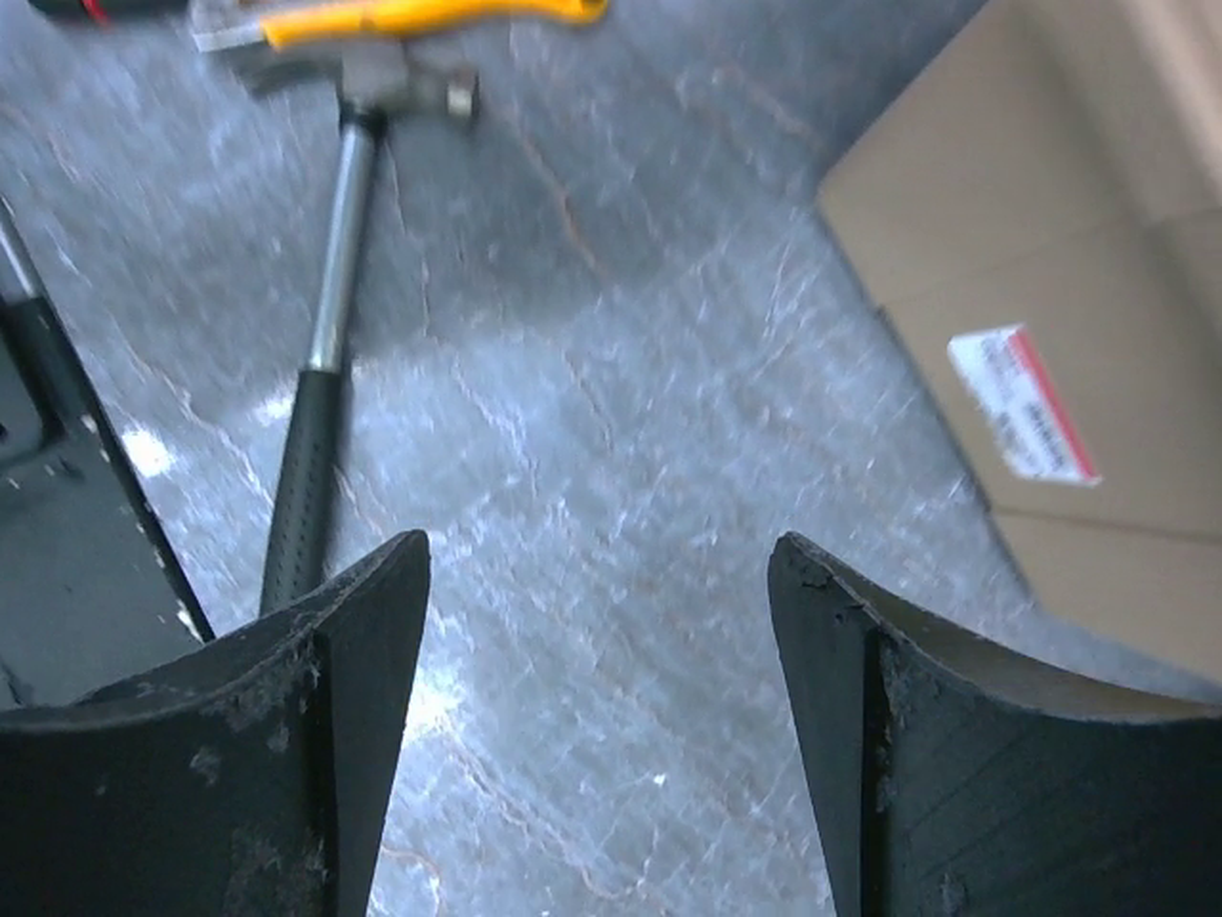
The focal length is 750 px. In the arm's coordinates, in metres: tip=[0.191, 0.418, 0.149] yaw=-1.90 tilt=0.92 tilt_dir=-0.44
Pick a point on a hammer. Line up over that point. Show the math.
Hammer: pixel (384, 85)
Going straight down, the gripper lands at: (550, 519)
Offset right in the picture ≈ -0.058 m
Offset up in the picture ≈ 0.152 m
Picture right, in the arm's axes = (cos(yaw), sin(yaw)) = (cos(-1.90), sin(-1.90)) = (-0.323, -0.946)
Picture up, in the arm's axes = (-sin(yaw), cos(yaw)) = (0.946, -0.323)
Move = offset right × picture right + offset up × picture up = -0.058 × (-0.323, -0.946) + 0.152 × (0.946, -0.323) = (0.163, 0.006) m
Goal = tip + move = (0.191, 0.418) + (0.163, 0.006) = (0.354, 0.424) m
Length of the move = √(0.163² + 0.006²) = 0.163 m
Lined up before moving (within 0.02 m)? 0.163 ≥ 0.02, so no
